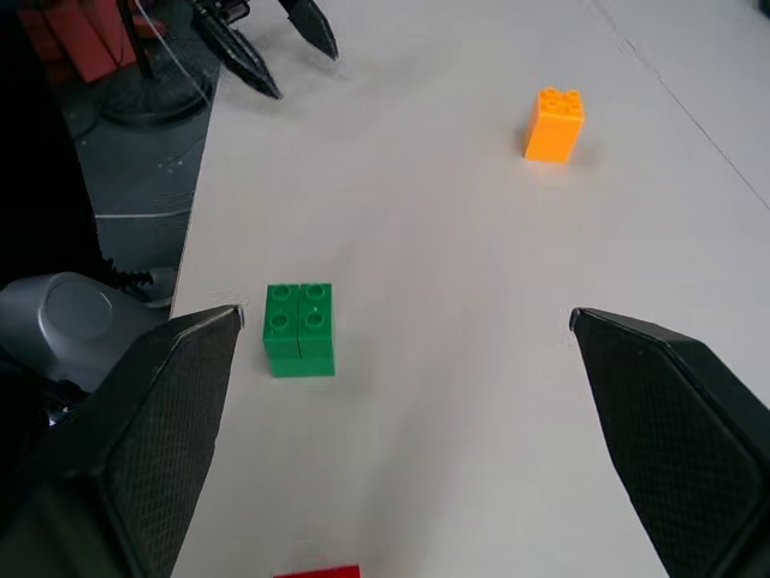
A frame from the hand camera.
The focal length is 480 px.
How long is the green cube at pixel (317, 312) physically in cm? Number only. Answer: 3.3
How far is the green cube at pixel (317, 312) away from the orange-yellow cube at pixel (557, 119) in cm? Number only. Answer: 21.4
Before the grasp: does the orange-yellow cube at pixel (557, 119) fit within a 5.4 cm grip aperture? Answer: Yes
